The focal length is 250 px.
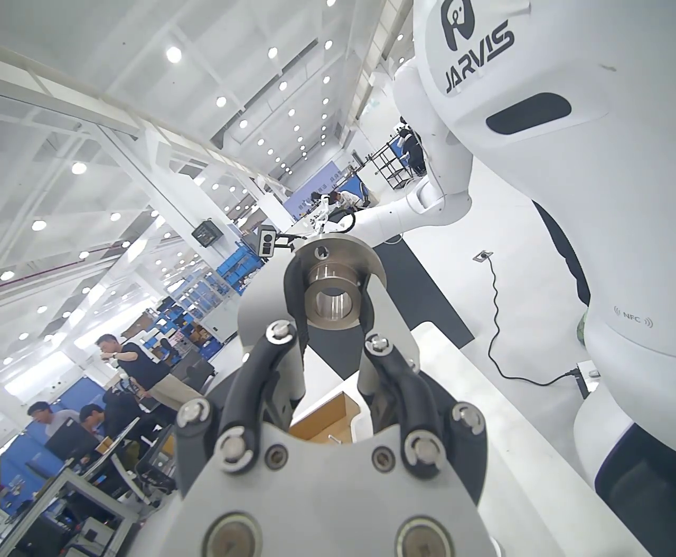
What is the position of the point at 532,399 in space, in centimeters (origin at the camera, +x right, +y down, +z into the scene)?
(86.2, 49.7, 102.6)

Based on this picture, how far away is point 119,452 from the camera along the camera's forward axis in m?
2.485

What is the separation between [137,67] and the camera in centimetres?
289.2

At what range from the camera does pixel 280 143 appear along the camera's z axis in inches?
263.44

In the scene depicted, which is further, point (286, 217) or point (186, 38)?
point (286, 217)

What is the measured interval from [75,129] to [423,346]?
15.636 ft

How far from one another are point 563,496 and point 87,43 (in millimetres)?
4436

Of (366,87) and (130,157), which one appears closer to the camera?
(130,157)

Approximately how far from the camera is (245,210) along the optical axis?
6.994m

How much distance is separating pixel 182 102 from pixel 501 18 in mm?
5270

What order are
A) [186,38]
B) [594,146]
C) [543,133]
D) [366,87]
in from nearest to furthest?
[594,146] → [543,133] → [186,38] → [366,87]

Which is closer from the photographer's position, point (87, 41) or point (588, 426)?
point (588, 426)

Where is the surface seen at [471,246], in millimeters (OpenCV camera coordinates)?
(1289, -324, 2268)

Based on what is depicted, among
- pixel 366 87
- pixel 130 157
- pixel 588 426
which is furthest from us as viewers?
pixel 366 87

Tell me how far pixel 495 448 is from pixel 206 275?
242.49 inches

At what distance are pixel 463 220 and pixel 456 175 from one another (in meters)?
2.647

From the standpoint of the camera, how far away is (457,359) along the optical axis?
56.0 centimetres

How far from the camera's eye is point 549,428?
2.986 feet

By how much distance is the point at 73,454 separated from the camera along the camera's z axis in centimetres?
220.5

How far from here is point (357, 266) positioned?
0.134m

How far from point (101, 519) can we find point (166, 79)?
5323 mm

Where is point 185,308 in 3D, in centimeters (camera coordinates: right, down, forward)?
(-334.3, 60.1, 575.7)

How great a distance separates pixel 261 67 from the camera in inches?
170.78
